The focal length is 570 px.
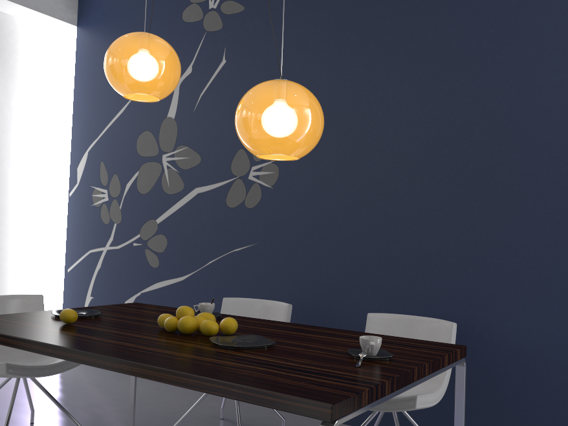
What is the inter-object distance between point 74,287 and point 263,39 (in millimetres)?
2937

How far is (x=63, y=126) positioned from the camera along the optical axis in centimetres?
589

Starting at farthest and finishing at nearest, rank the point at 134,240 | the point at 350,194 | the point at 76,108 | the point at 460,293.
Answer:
1. the point at 76,108
2. the point at 134,240
3. the point at 350,194
4. the point at 460,293

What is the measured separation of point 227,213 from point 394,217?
1.39m

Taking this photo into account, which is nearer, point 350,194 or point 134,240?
point 350,194

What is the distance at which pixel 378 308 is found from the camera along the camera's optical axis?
3.66 m

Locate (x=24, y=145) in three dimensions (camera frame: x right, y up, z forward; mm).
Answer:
(-2468, 645, 5547)

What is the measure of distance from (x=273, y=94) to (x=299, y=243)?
200cm

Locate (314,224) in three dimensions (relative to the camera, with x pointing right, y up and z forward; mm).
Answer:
(214, -81, 3973)

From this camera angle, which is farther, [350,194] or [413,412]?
[350,194]

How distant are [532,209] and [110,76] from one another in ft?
7.61

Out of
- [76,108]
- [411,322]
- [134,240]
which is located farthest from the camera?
[76,108]

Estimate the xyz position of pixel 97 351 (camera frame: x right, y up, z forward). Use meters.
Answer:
(-0.65, -0.49, 2.03)

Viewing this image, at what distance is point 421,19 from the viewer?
361 cm

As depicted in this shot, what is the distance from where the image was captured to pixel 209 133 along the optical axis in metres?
4.59

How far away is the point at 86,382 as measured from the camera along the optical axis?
15.2ft

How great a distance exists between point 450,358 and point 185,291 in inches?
111

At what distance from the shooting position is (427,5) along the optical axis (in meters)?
3.59

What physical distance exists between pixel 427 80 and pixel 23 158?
154 inches

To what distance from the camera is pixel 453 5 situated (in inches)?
138

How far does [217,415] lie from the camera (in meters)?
3.86

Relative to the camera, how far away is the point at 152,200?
4.91 metres
